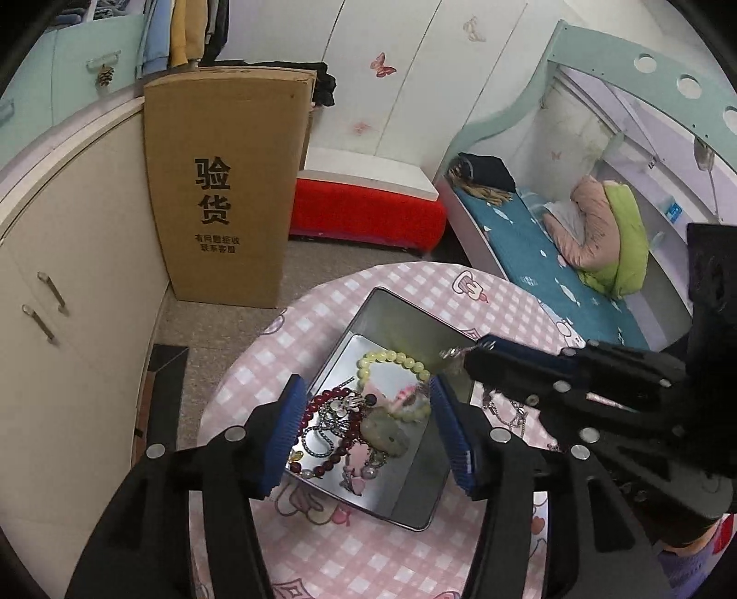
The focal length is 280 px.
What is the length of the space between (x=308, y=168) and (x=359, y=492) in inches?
46.30

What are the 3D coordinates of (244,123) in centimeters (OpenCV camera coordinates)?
(-29.9, -44.0, 52.4)

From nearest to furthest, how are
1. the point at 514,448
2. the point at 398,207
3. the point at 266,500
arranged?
the point at 514,448 → the point at 266,500 → the point at 398,207

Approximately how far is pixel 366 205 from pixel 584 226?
46.18 inches

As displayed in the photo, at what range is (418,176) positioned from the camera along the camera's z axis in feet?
4.346

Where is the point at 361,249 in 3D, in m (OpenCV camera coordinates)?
(-0.046, -0.303, 1.437)

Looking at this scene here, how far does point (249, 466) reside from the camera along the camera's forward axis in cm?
6.5

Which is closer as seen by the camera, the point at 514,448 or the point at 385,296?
the point at 514,448

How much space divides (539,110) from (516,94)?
0.197 metres

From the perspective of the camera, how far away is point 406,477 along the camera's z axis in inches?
7.47

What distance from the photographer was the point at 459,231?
1277mm

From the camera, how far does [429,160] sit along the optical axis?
1.413 meters

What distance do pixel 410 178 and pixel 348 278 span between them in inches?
45.85

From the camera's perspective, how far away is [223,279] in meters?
0.921

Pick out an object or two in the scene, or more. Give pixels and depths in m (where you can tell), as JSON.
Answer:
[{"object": "cream cabinet", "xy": [69, 277]}, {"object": "open metal tin", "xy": [415, 318], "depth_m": 0.217}, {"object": "tall cardboard box", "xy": [221, 194], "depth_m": 0.671}, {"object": "red bench", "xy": [369, 212], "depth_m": 1.230}, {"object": "pink checked round table", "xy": [369, 558]}, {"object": "dark red bead bracelet", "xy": [323, 401]}]

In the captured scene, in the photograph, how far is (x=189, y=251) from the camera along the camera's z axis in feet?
2.610

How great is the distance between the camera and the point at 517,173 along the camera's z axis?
58.51 inches

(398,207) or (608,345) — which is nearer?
(608,345)
